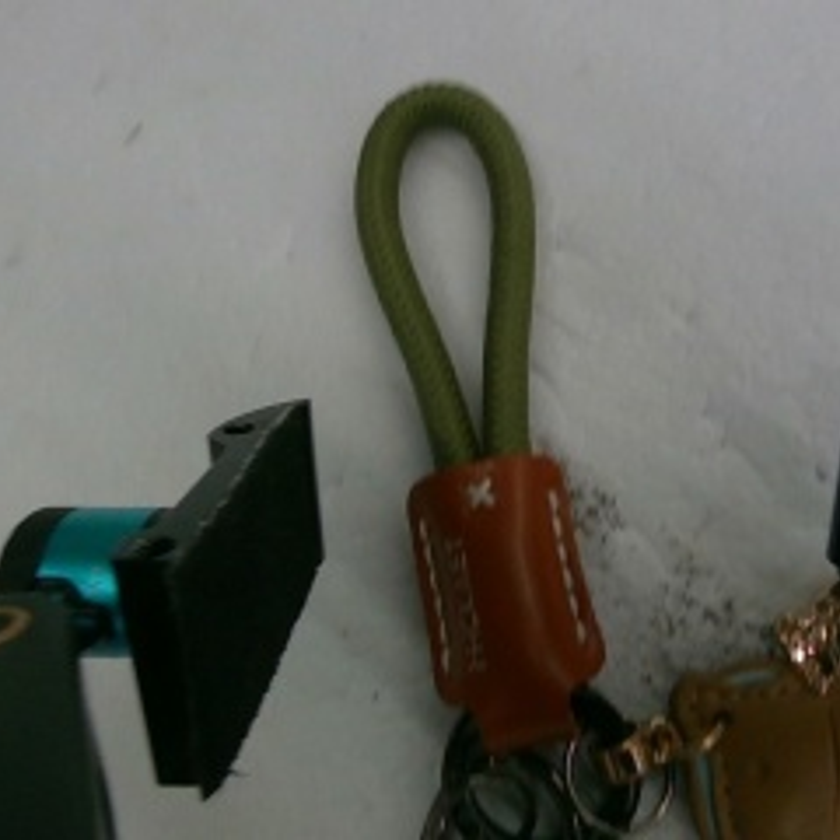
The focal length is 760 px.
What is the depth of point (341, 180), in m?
0.134
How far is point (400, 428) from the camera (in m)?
0.124
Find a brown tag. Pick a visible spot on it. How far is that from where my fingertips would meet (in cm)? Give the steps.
Where the fingertips would meet: at (556, 463), depth ≈ 11.2 cm
Brown tag: at (509, 617), depth ≈ 10.3 cm
Forward = object depth - fingertip depth = 10.3 - 11.2 = -0.9 cm
Right of the fingertips ≈ -0.7 cm
Down from the fingertips ≈ 2.0 cm
Total distance = sqrt(forward^2 + right^2 + down^2) = sqrt((-0.9)^2 + (-0.7)^2 + 2.0^2) = 2.3 cm
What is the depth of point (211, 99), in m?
0.142
